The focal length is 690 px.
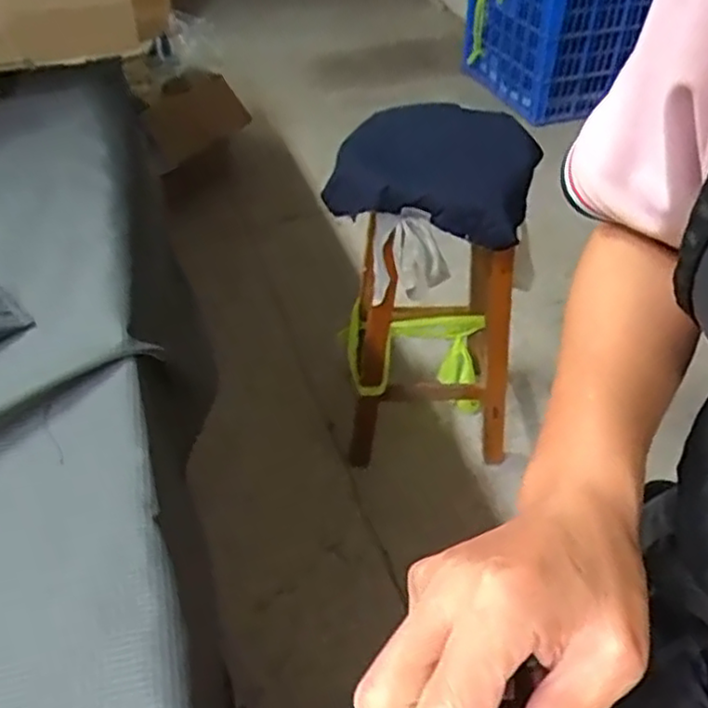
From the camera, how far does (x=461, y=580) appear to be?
21.4 centimetres

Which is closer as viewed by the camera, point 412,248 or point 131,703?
point 131,703

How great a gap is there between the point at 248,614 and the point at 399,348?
0.650m

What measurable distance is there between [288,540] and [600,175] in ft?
3.252

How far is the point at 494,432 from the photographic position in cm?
132.9

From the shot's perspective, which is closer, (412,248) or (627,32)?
(412,248)

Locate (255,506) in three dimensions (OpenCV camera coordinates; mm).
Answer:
(-168, 259, 1173)

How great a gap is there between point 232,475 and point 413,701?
0.984m

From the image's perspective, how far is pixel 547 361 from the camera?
149.7cm

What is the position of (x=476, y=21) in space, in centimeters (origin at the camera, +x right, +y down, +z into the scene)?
(38.9, -105.9, 220.6)

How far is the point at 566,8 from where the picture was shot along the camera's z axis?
1.976 meters

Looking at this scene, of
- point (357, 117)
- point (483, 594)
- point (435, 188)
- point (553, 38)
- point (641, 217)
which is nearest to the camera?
point (483, 594)

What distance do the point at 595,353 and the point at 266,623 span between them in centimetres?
92.9

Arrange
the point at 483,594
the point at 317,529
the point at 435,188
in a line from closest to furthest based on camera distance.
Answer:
1. the point at 483,594
2. the point at 435,188
3. the point at 317,529

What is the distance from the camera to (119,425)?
386 mm

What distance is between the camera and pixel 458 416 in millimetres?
1449

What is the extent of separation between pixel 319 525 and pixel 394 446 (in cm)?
25.3

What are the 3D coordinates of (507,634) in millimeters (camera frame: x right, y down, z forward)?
(44, 80, 197)

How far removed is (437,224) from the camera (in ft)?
3.073

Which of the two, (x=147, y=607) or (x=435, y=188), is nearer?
(x=147, y=607)

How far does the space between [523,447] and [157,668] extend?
116.7cm

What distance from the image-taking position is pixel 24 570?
0.337 metres

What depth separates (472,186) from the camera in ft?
3.112
